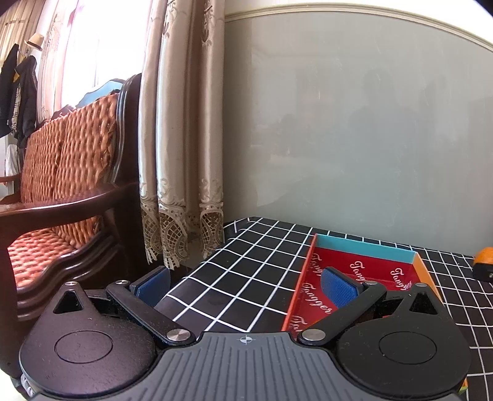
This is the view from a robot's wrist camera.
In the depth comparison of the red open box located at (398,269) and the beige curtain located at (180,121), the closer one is the red open box.
